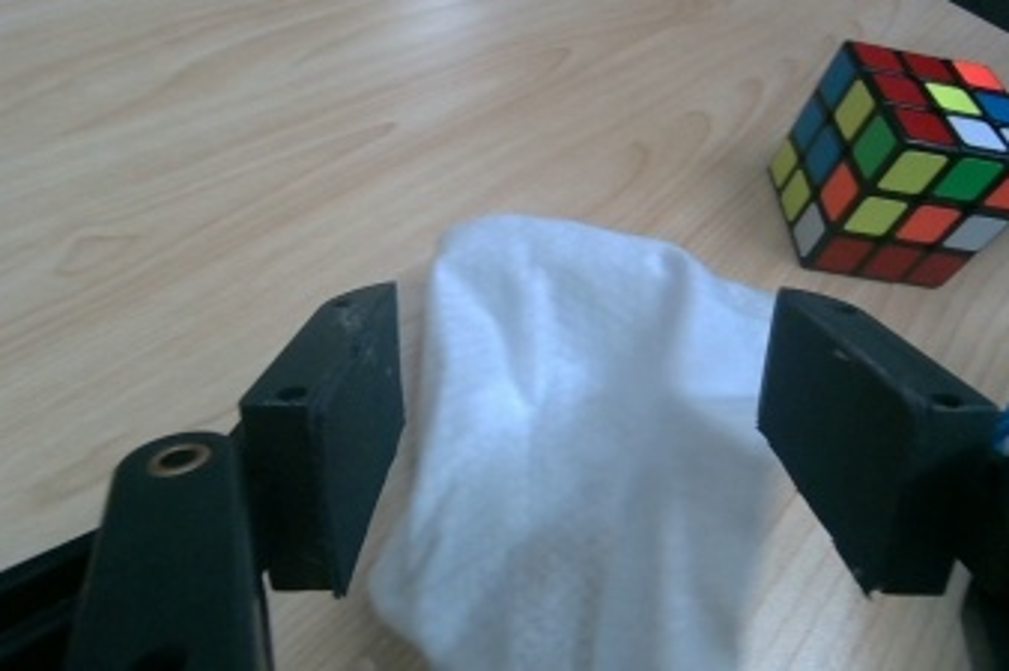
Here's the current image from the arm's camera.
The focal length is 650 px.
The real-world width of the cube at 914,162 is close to 8.5cm.
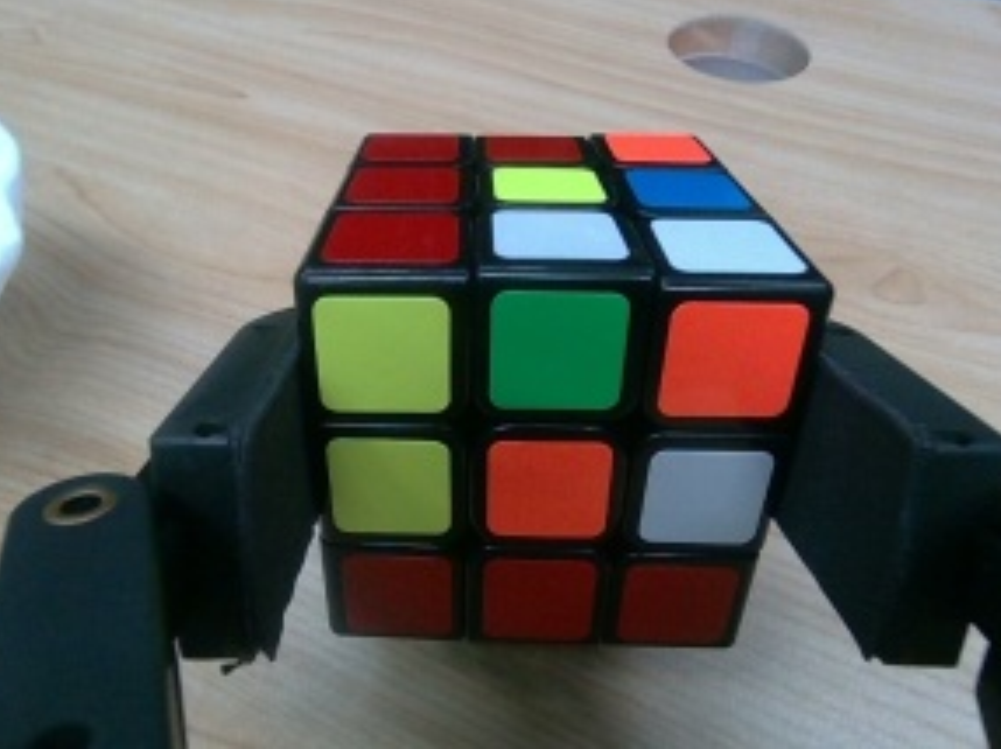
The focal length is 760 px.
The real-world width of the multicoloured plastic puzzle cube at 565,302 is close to 5.3cm.
